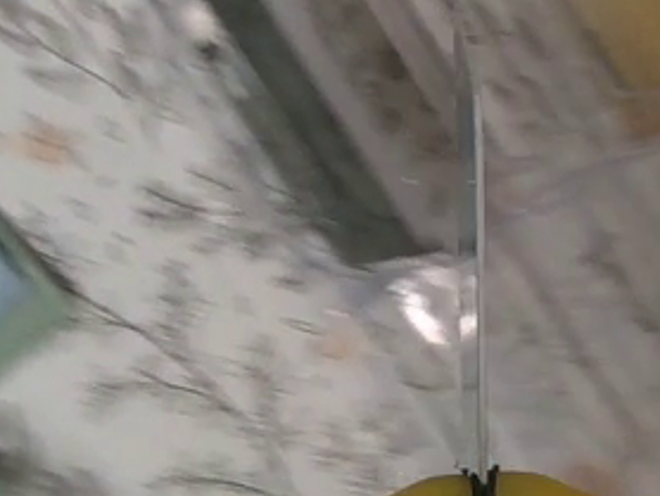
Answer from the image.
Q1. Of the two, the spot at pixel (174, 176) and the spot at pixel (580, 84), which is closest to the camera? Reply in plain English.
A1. Between the spot at pixel (174, 176) and the spot at pixel (580, 84), the one that comes first in depth is the spot at pixel (580, 84).

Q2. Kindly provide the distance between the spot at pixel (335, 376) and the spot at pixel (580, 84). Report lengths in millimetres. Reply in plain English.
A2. distance from the spot at pixel (335, 376) to the spot at pixel (580, 84) is roughly 114 millimetres

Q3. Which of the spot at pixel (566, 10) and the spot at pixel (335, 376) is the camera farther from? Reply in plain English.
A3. Measured from the camera, the farther of the spot at pixel (566, 10) and the spot at pixel (335, 376) is the spot at pixel (335, 376).

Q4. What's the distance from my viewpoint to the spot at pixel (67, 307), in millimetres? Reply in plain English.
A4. The distance from the camera to the spot at pixel (67, 307) comes out to 266 millimetres.

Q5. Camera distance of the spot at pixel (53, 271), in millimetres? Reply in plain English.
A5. Along the camera's viewing axis, the spot at pixel (53, 271) is 265 millimetres out.

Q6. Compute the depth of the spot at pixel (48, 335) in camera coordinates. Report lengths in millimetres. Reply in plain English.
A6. The depth of the spot at pixel (48, 335) is 265 millimetres.

